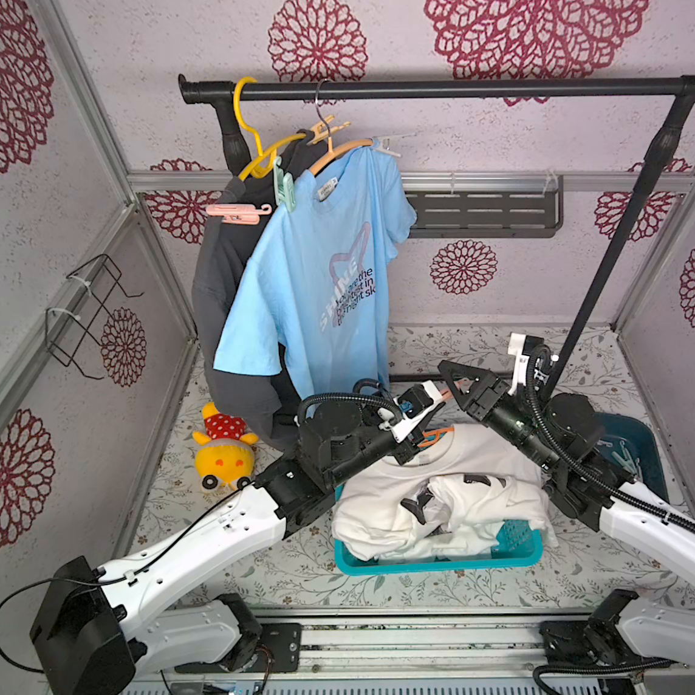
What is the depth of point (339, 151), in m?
0.594
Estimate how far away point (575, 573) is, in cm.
83.9
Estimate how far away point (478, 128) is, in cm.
88.5
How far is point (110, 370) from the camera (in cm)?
93.0
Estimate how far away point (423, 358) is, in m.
1.170
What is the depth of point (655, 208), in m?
1.018
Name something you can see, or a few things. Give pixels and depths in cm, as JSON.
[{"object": "grey clothespin", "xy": [385, 145], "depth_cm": 68.8}, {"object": "yellow plastic hanger", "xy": [265, 161], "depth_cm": 62.0}, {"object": "dark grey t-shirt", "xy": [222, 252], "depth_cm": 56.9}, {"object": "beige clothespin", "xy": [319, 131], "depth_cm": 69.3}, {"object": "wooden hanger metal hook", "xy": [333, 153], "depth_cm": 58.7}, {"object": "mint green clothespin", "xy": [284, 181], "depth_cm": 49.8}]
